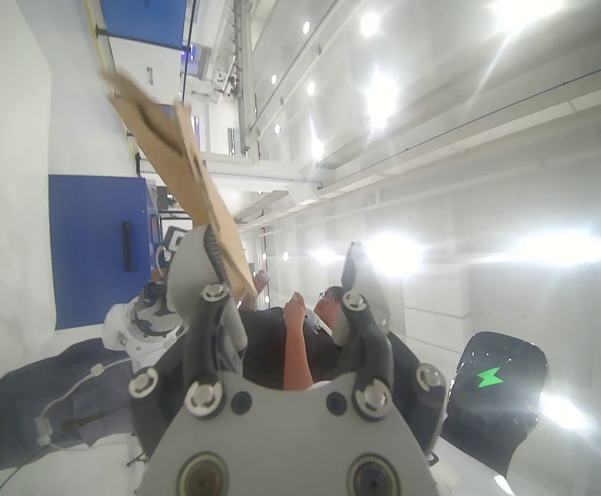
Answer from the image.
Tell me the distance from the camera to pixel (214, 88). Use centimeters.
639.2

what is distance between pixel (122, 282) and pixel (401, 406)
Use centimeters.
73.3

Distance, pixel (406, 142) to pixel (214, 88)? Use centimeters.
559.9

Estimate the true distance between pixel (193, 327) and pixel (465, 104). Use centimeters.
481.8

Does pixel (406, 142) lie farther from the camera than pixel (193, 327)?
Yes.

What's the depth to pixel (129, 184)? Use centimeters.
63.0

Where along the depth axis is pixel (122, 282), counting from the camera? Use centimeters.
60.2

